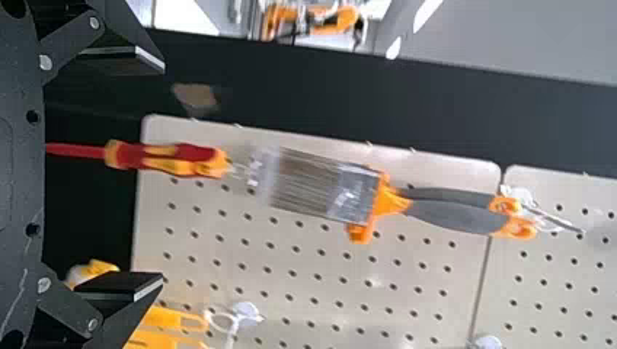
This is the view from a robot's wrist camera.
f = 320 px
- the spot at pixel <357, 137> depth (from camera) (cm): 36.4
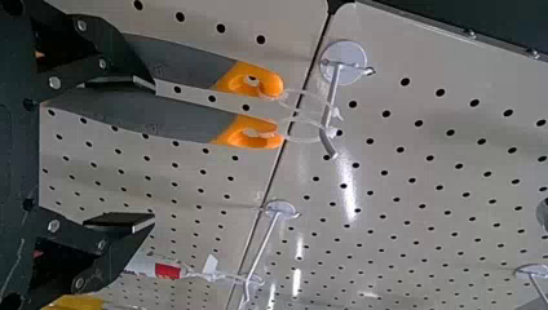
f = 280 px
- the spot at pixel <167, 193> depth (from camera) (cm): 31.5
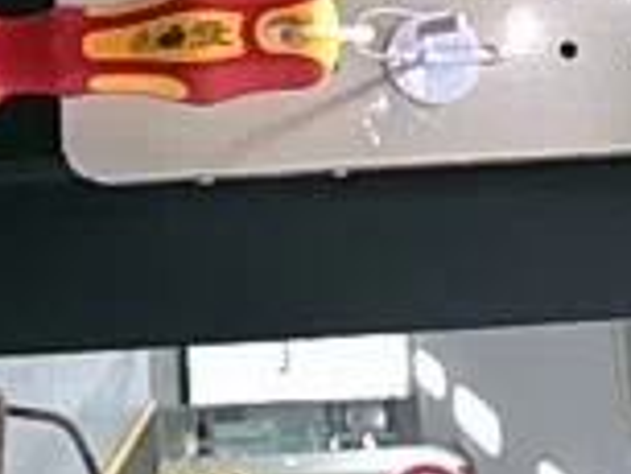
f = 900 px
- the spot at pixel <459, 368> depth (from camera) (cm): 458.7
